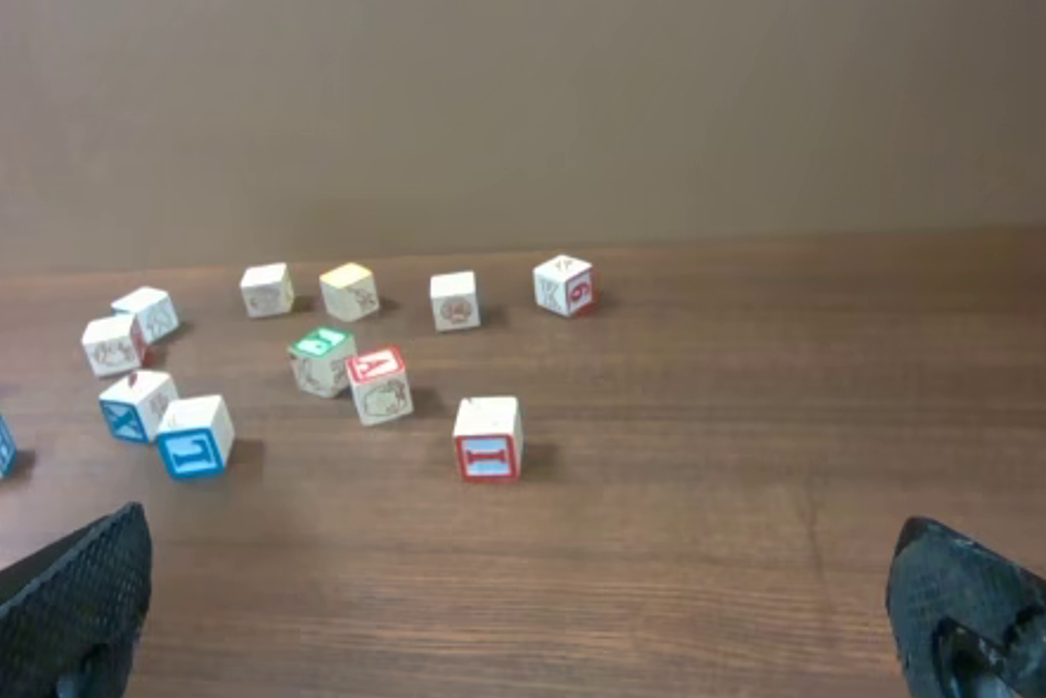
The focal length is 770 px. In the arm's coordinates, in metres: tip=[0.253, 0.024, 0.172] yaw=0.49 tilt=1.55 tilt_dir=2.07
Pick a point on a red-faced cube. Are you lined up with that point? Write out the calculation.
Red-faced cube: pixel (377, 370)
Spot straight below the gripper: below the picture
Offset right in the picture ≈ -0.100 m
Offset up in the picture ≈ 0.297 m
Picture right, in the arm's axes = (cos(yaw), sin(yaw)) = (cos(0.49), sin(0.49)) = (0.882, 0.471)
Picture up, in the arm's axes = (-sin(yaw), cos(yaw)) = (-0.471, 0.882)
Move = offset right · picture right + offset up · picture up = -0.100 · (0.882, 0.471) + 0.297 · (-0.471, 0.882) = (-0.228, 0.215) m
Goal = tip + move = (0.253, 0.024) + (-0.228, 0.215) = (0.025, 0.239) m
Length of the move = √((-0.228)² + 0.215²) = 0.313 m
Lined up (within 0.02 m)? 0.313 ≥ 0.02, so no
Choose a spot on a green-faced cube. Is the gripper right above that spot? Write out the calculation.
Green-faced cube: pixel (320, 353)
Spot straight below the gripper: below the picture
Offset right in the picture ≈ -0.139 m
Offset up in the picture ≈ 0.322 m
Picture right, in the arm's axes = (cos(yaw), sin(yaw)) = (cos(0.49), sin(0.49)) = (0.882, 0.471)
Picture up, in the arm's axes = (-sin(yaw), cos(yaw)) = (-0.471, 0.882)
Move = offset right · picture right + offset up · picture up = -0.139 · (0.882, 0.471) + 0.322 · (-0.471, 0.882) = (-0.274, 0.219) m
Goal = tip + move = (0.253, 0.024) + (-0.274, 0.219) = (-0.021, 0.243) m
Length of the move = √((-0.274)² + 0.219²) = 0.351 m
Lined up (within 0.02 m)? 0.351 ≥ 0.02, so no
